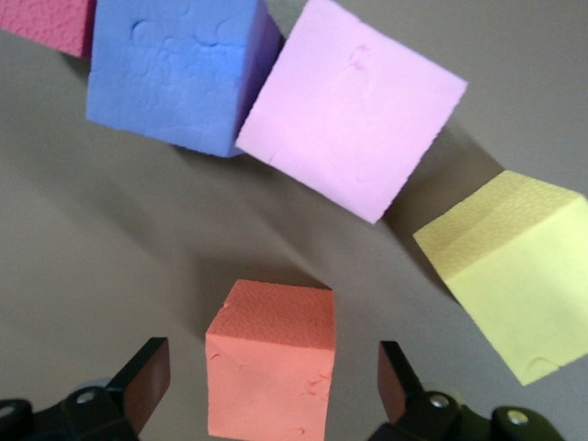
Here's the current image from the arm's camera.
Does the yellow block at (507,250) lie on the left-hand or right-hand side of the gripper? Right
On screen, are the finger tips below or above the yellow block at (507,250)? Below
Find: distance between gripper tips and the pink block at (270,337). 0.01 meters
